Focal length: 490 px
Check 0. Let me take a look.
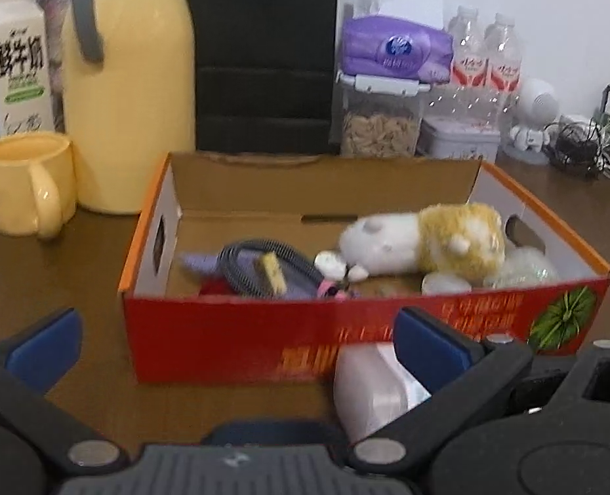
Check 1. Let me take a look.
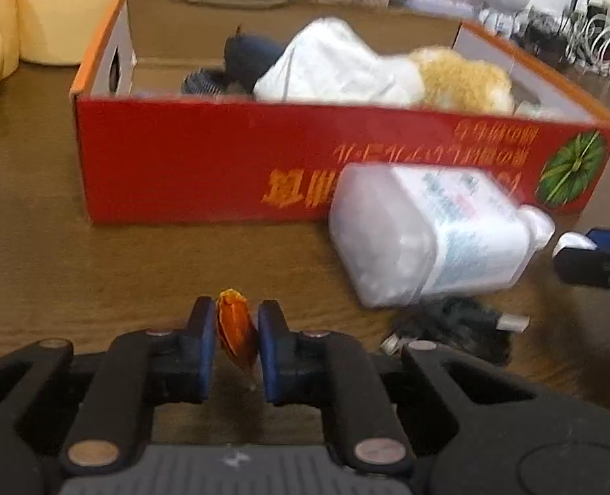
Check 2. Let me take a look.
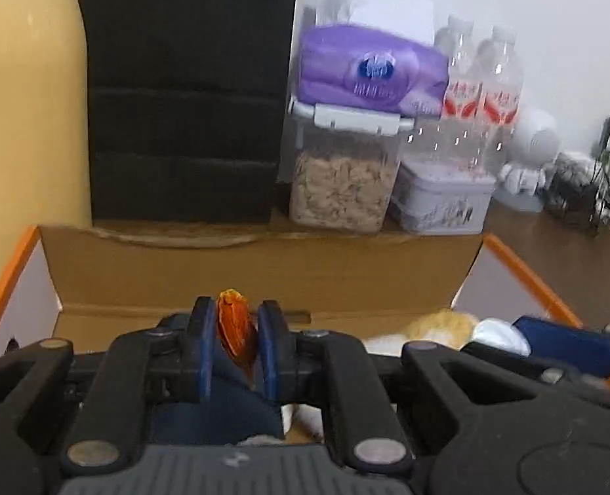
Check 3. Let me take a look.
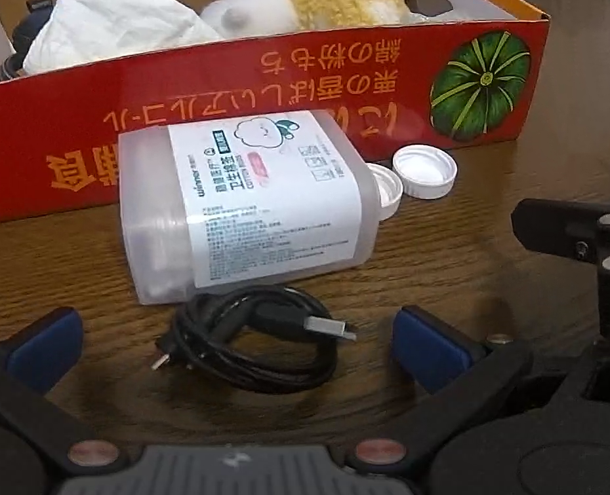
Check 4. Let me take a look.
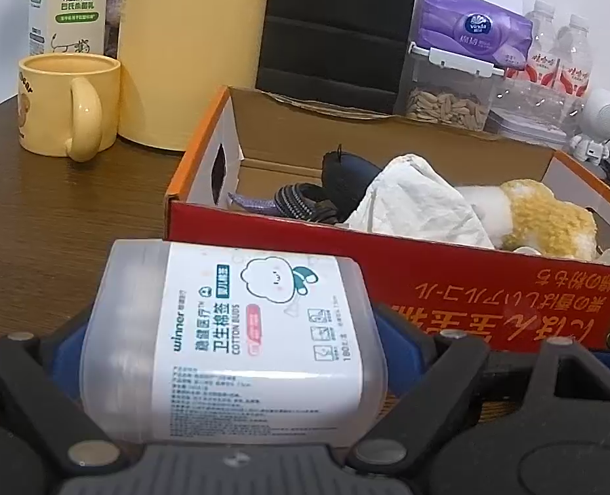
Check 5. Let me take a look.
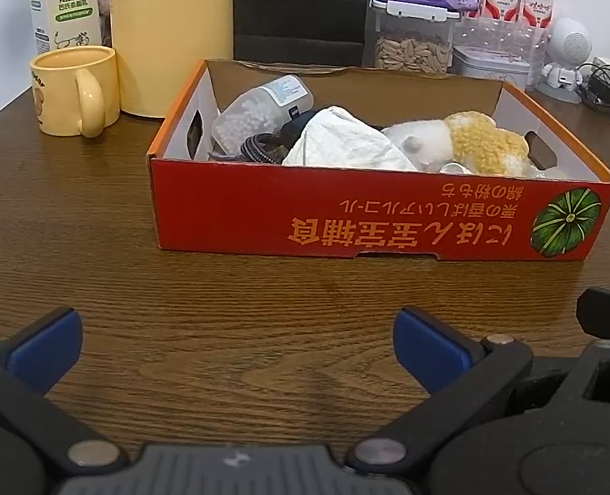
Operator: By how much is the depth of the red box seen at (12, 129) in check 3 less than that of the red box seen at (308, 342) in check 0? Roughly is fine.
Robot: 116 mm
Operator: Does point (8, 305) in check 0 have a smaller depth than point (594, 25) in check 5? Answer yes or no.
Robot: Yes
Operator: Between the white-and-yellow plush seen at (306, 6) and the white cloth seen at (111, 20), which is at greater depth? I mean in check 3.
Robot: The white-and-yellow plush
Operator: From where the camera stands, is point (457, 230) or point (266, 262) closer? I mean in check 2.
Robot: Point (266, 262)
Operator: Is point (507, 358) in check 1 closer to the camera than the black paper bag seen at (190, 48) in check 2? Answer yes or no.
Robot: Yes
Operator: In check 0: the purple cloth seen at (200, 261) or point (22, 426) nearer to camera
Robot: Point (22, 426)
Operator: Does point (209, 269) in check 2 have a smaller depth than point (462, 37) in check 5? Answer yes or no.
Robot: Yes
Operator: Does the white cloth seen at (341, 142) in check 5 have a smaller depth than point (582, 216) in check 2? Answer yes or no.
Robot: Yes
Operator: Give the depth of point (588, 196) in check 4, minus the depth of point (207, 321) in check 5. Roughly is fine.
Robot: 102 mm
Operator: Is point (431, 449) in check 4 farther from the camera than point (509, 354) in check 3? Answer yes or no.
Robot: No
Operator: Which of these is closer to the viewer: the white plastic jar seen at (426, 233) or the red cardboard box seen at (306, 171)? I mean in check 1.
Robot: The white plastic jar
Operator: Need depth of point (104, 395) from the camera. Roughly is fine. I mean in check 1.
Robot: 73 mm
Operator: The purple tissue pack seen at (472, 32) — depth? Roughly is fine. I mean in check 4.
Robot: 497 mm
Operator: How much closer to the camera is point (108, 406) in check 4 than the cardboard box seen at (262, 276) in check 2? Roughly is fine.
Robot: 239 mm
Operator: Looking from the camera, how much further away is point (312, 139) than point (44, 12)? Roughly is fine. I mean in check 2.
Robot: 190 mm
